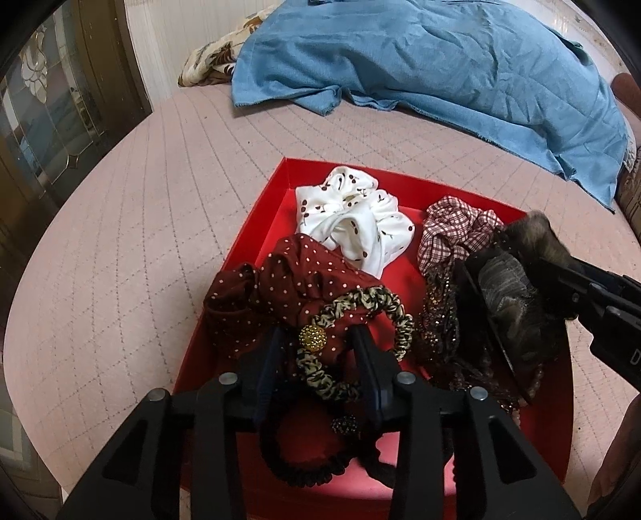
Q1. Using depth, how far is point (235, 252) from point (514, 240), in centimeters? Round it.
A1. Approximately 18cm.

Q2. Estimate the real-world distance between point (327, 302) and point (244, 291). I need it in centimeters. Round it.
A2. Approximately 4cm.

Q3. In three-dimensional space, how far apart are point (248, 316) and point (351, 208), in centimeters? Round it.
A3. Approximately 8cm.

Q4. Between point (402, 269) and point (235, 252), which is further from where the shot was taken?
A4. Point (402, 269).

Q5. What's the camera depth reading for point (327, 302), in centimeters? Round it.
A5. Approximately 12cm.

